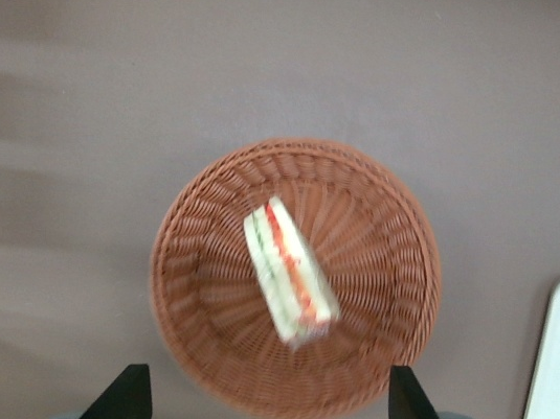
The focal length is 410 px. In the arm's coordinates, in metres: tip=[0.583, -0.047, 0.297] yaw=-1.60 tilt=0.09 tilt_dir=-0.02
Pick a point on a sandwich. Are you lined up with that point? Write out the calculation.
Sandwich: pixel (288, 270)
Spot straight below the gripper: (288, 285)
Error right in the picture ≈ 0.000 m
Error up in the picture ≈ 0.012 m
Picture right, in the arm's axes = (cos(yaw), sin(yaw)) = (cos(-1.60), sin(-1.60)) = (-0.029, -1.000)
Picture up, in the arm's axes = (-sin(yaw), cos(yaw)) = (1.000, -0.029)
Move = error right × picture right + error up × picture up = 0.000 × (-0.029, -1.000) + 0.012 × (1.000, -0.029) = (0.012, 0.000) m
Goal = tip + move = (0.583, -0.047) + (0.012, 0.000) = (0.595, -0.047) m
Distance to move = √(0.012² + 0.000²) = 0.012 m
Lined up (within 0.02 m)? 0.012 < 0.02, so yes
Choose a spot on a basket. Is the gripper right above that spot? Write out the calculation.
Basket: pixel (385, 211)
Spot straight below the gripper: (288, 285)
Error right in the picture ≈ 0.100 m
Error up in the picture ≈ 0.064 m
Picture right, in the arm's axes = (cos(yaw), sin(yaw)) = (cos(-1.60), sin(-1.60)) = (-0.029, -1.000)
Picture up, in the arm's axes = (-sin(yaw), cos(yaw)) = (1.000, -0.029)
Move = error right × picture right + error up × picture up = 0.100 × (-0.029, -1.000) + 0.064 × (1.000, -0.029) = (0.061, -0.102) m
Goal = tip + move = (0.583, -0.047) + (0.061, -0.102) = (0.644, -0.149) m
Distance to move = √(0.061² + (-0.102)²) = 0.119 m
Lined up (within 0.02 m)? 0.119 ≥ 0.02, so no
